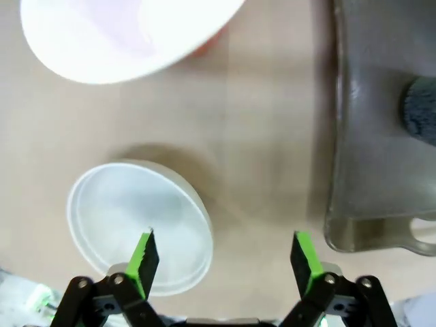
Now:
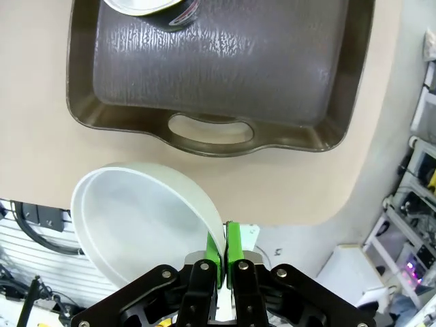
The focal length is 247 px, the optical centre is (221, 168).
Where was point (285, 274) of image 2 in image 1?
on the gripper
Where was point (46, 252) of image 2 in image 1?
out of view
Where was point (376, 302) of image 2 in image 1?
out of view
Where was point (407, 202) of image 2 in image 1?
out of view
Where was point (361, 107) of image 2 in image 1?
out of view
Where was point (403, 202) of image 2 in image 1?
out of view
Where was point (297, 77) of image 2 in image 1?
out of view
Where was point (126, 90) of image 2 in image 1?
[373, 203]
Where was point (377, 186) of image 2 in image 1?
out of view
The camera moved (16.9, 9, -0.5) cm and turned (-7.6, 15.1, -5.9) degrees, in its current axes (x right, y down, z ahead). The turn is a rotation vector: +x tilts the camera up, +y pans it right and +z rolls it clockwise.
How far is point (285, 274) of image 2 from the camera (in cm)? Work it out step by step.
Same point in image 1: it moves with the camera, so can't triangulate
Depth by eye ≈ 9.5 cm
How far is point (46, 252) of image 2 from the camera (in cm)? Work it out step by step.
Same point in image 1: out of view, so can't triangulate
Depth by eye ≈ 50.2 cm
